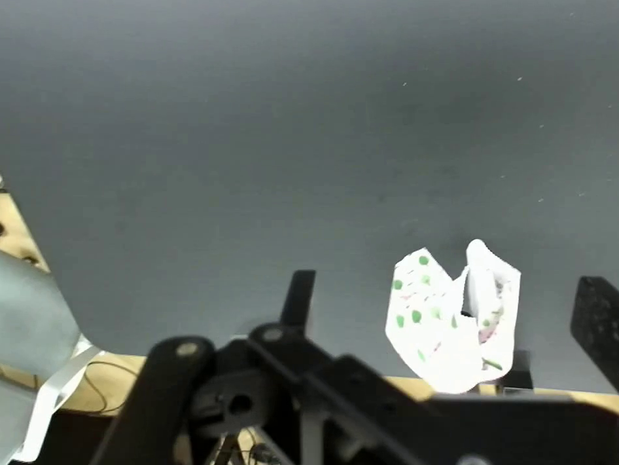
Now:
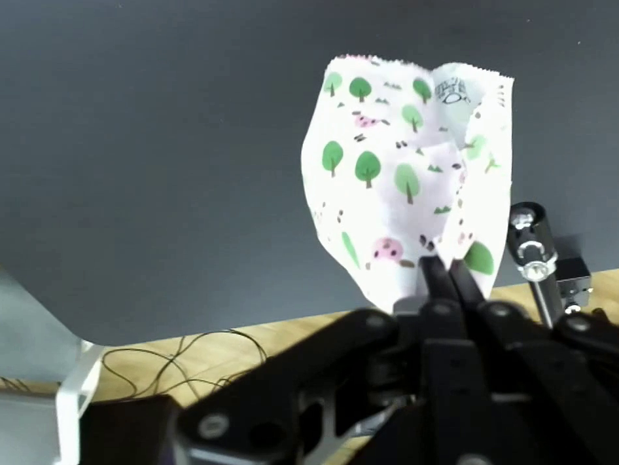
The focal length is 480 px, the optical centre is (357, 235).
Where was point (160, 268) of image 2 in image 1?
[172, 295]
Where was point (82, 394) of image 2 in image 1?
[60, 395]
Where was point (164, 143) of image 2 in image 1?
[207, 197]
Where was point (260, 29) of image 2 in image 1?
[302, 134]
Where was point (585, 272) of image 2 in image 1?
[530, 386]
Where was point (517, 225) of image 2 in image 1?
hidden
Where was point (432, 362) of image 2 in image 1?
on the gripper
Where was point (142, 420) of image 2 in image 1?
[102, 439]
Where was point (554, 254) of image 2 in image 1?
hidden
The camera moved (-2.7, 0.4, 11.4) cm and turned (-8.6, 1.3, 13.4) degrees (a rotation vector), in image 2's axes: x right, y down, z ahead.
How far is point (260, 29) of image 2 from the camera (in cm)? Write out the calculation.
Same point in image 1: (302, 134)
Lens distortion: small
Corrected for the turn = (302, 134) rotated by (8.6, -1.3, -13.4) degrees = (257, 74)
Disparity in y = 74 - 29 = 45 px
Pixels from centre = 74 - 235 = -161 px
Depth = (focal length · move down - pixels from centre · move ahead) / disparity = (480 · 0.4 - (-161) · 11.4) / 45 = (192 - (-1835.4)) / 45 = 2027.4 / 45 = 45.1 cm
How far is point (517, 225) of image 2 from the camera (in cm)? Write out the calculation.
Same point in image 1: hidden, so can't triangulate
Depth ≈ 57.7 cm
